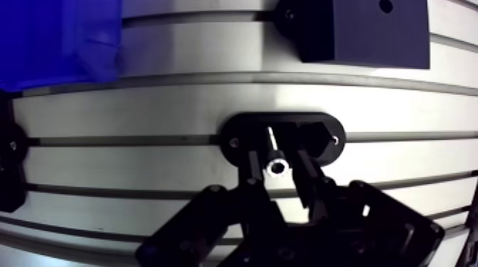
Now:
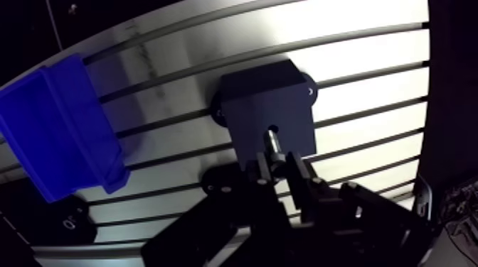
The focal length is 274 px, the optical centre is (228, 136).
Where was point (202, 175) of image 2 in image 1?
[224, 122]
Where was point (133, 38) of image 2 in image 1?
out of view
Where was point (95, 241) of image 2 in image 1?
[16, 215]
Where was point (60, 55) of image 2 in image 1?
out of view
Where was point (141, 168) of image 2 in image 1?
[137, 87]
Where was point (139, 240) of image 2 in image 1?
[82, 233]
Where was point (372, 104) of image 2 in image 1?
[447, 79]
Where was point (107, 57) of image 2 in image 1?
out of view
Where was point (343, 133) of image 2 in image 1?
[418, 107]
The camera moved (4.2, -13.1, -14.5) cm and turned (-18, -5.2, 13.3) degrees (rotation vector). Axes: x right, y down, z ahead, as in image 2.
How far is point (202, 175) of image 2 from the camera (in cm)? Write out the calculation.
In image 1: (224, 122)
Lens distortion: small
Without the rotation = (224, 122) rotated by (18, 5.2, -13.3) degrees = (236, 30)
Parallax in y = 30 − 175 = -145 px
Pixels from centre = 30 − 136 = -106 px
Depth = (focal length × move down − pixels from centre × move ahead) / parallax = (274 × (-13.1) − (-106) × (-14.5)) / (-145) = (-3589.4 − 1537) / (-145) = -5126.4 / (-145) = 35.4 cm
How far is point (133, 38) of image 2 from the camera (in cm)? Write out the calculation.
In image 1: out of view, so can't triangulate
Depth by eye ≈ 26.5 cm
